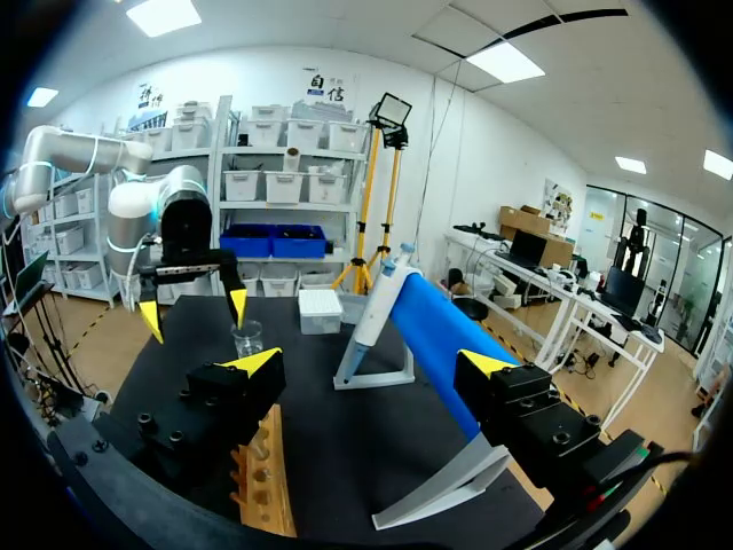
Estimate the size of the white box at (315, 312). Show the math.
True size: about 10.2 cm
Opposite edges: (300, 312), (341, 312)
Apparent size = 341 - 300 = 41 px
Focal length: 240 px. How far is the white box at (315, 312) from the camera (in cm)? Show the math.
Distance = focal length * true size / apparent size = 240 * 10.2 / 41 = 59.7 cm
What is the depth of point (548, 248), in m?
2.378
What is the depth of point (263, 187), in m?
1.833
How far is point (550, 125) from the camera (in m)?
2.364
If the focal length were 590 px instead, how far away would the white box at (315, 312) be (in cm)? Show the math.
Distance = focal length * true size / apparent size = 590 * 10.2 / 41 = 146.8 cm
